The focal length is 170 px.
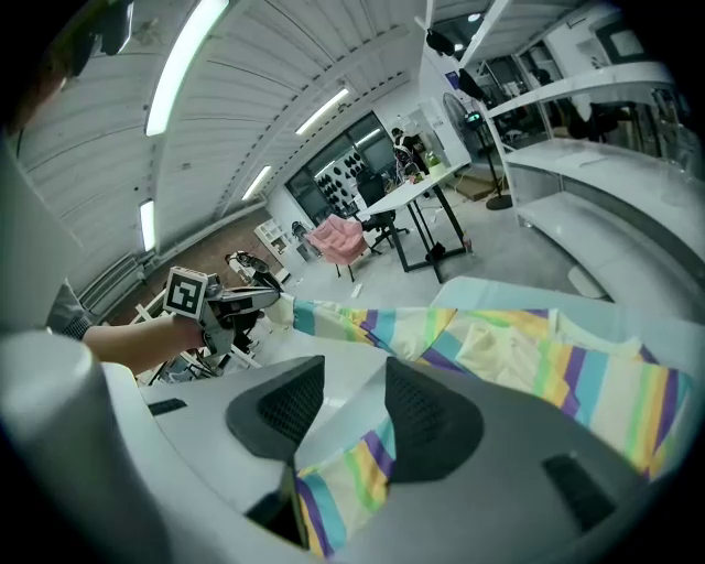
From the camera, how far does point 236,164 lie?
2627 mm

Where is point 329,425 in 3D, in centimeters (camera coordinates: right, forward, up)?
(-4.5, 25.5, -28.3)

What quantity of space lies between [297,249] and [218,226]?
8.105ft

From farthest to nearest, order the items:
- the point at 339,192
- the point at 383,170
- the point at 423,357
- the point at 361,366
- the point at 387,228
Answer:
1. the point at 339,192
2. the point at 383,170
3. the point at 387,228
4. the point at 361,366
5. the point at 423,357

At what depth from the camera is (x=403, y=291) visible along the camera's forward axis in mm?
1509

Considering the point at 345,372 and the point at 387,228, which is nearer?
the point at 345,372

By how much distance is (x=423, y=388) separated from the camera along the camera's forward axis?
0.201ft

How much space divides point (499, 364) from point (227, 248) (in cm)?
546.1

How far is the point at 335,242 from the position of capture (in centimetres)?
239.7

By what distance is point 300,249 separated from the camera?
5233 mm

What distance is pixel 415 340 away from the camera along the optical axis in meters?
0.281

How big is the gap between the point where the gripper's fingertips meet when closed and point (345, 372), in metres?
1.275

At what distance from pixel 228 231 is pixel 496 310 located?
5743 mm

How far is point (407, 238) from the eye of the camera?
2.350 m

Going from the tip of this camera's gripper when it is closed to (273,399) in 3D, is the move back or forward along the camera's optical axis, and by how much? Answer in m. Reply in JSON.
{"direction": "back", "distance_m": 0.051}

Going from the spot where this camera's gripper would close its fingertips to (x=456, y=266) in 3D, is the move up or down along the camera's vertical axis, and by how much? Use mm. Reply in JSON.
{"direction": "up", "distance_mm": 155}

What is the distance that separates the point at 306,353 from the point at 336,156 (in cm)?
503.7

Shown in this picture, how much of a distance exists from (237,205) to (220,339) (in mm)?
5773

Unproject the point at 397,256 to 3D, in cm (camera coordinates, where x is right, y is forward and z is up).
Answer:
(56.6, 211.2, 28.0)

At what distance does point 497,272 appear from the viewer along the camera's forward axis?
3.288 feet

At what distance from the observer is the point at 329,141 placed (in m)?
3.939

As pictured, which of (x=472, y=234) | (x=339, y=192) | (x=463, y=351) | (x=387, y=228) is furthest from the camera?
(x=339, y=192)

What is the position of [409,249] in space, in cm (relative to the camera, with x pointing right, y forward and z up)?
(71.5, 206.1, 36.2)

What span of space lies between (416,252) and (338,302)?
1124mm

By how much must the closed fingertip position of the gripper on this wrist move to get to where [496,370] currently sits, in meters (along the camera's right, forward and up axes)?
(0.207, 0.066, -0.077)

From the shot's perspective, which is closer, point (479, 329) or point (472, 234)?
point (479, 329)
